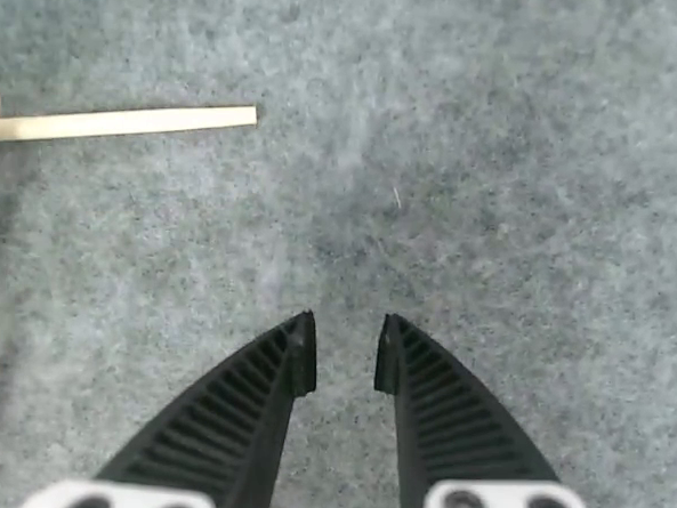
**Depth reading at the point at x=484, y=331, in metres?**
0.144 metres

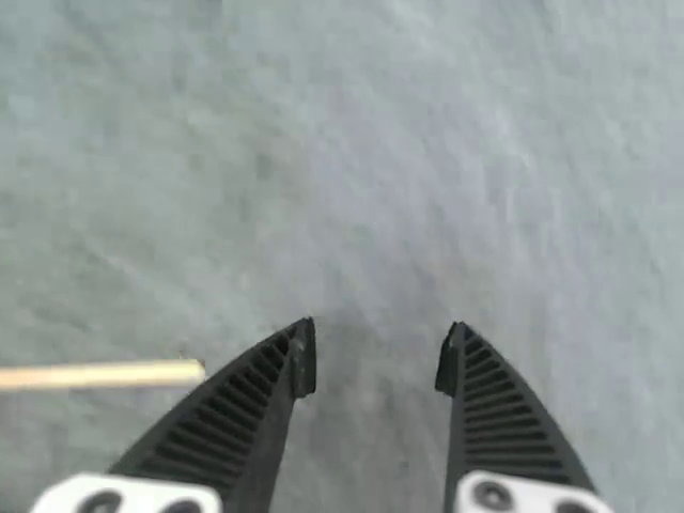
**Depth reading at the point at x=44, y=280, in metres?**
0.147 metres

